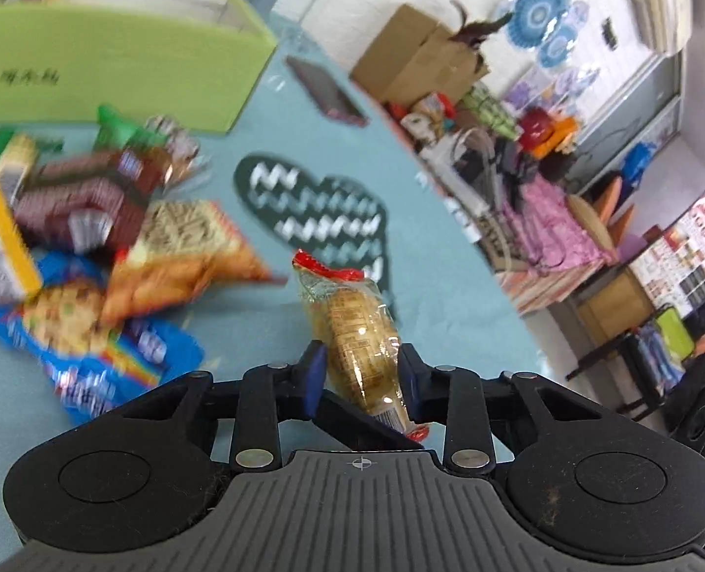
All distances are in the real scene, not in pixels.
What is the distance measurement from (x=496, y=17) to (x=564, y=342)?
206.8cm

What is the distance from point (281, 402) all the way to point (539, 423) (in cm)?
6.8

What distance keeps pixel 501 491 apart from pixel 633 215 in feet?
11.821

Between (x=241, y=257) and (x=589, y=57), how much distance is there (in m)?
1.766

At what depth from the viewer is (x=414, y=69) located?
29.59 inches

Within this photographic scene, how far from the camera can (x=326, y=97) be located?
428 millimetres

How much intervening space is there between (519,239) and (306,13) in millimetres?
734

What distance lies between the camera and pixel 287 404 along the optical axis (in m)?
0.101

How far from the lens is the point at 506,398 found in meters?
0.094

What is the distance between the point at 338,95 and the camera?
0.455 m

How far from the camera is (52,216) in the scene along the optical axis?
0.123 m

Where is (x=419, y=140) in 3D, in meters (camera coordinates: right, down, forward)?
(0.151, -0.329, 0.776)

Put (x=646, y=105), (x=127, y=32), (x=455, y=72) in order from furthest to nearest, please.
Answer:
(x=646, y=105), (x=455, y=72), (x=127, y=32)

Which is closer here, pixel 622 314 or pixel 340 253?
pixel 340 253

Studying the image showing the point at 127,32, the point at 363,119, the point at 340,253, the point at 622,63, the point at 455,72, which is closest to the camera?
the point at 127,32

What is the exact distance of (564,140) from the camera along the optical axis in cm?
148.6

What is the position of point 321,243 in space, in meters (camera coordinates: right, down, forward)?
(-0.023, -0.031, 0.271)

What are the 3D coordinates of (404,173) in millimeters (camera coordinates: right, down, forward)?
(63, -137, 430)

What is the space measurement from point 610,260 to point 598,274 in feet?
2.117

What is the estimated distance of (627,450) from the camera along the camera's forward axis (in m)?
0.051

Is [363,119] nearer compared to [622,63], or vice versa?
[363,119]

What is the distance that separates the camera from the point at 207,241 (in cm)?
15.4
